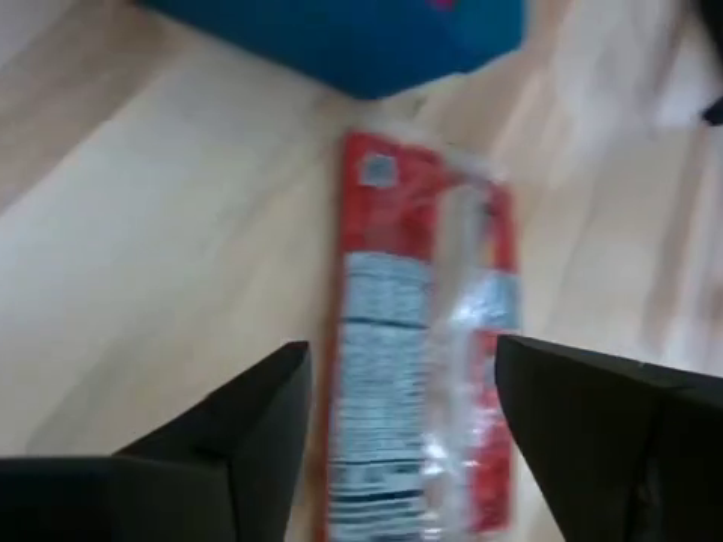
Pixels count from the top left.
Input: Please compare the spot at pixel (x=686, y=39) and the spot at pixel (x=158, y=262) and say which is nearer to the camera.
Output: spot at pixel (x=158, y=262)
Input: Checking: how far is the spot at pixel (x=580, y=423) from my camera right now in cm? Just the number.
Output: 6.7
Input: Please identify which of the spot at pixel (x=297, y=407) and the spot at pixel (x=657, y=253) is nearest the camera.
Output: spot at pixel (x=297, y=407)
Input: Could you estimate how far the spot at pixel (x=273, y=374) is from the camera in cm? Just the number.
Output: 8.8
